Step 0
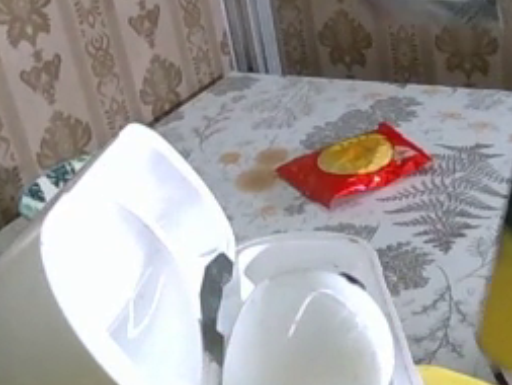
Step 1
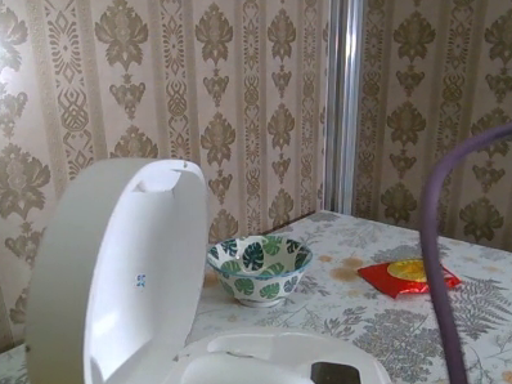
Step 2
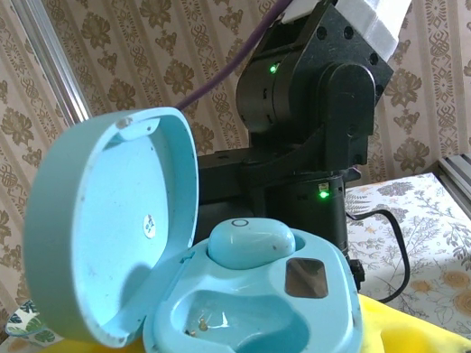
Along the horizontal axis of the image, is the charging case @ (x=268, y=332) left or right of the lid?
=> right
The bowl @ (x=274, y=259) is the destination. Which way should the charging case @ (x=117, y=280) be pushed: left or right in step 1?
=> right
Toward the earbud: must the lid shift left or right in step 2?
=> right
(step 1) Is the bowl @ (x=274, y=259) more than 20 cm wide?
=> no
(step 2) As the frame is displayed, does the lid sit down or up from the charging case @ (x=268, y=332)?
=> up
